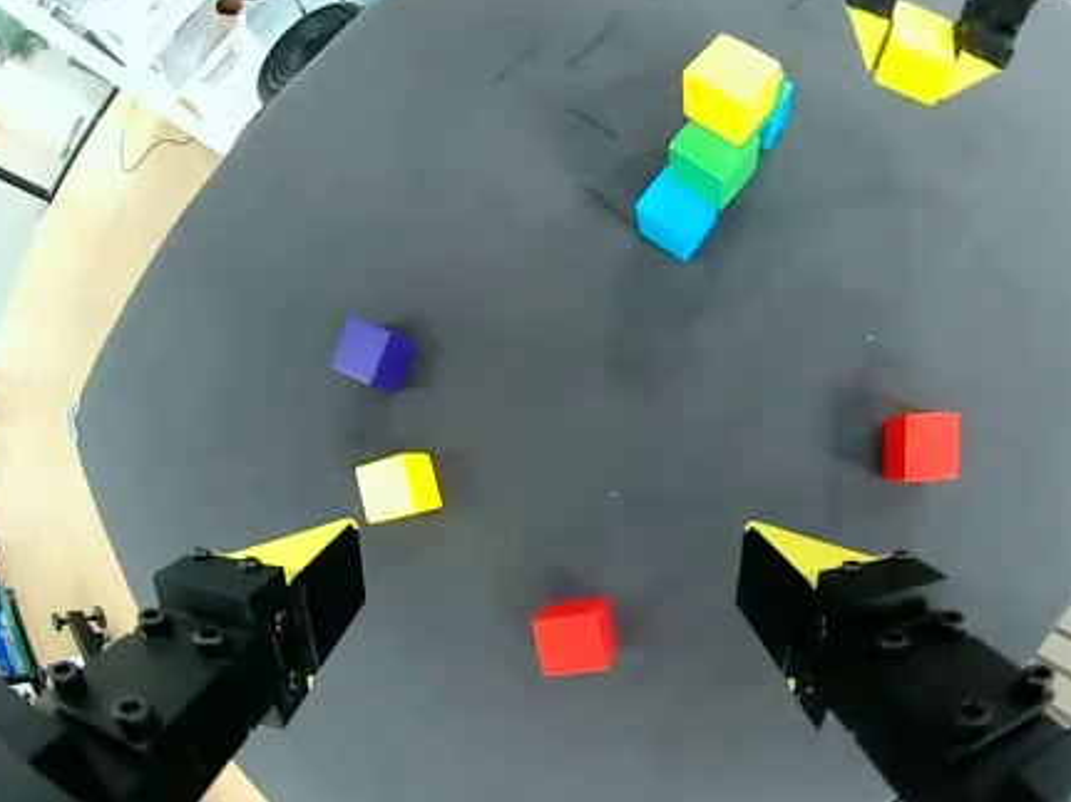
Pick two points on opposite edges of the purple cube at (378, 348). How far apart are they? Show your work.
Real size ≈ 3.4 cm
Edge pixels: (366, 386), (386, 325)
Apparent size = √((386 - 366)² + (386 - 325)²) = 64 px
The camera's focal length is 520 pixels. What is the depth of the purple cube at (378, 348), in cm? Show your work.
Distance from the camera = focal length · real size / apparent size = 520 · 3.4 / 64 = 27.6 cm
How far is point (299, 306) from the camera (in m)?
0.32
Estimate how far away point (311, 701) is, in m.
0.26
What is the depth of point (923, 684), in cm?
4.6
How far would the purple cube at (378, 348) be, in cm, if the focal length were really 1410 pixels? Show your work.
Distance from the camera = focal length · real size / apparent size = 1410 · 3.4 / 64 = 74.9 cm
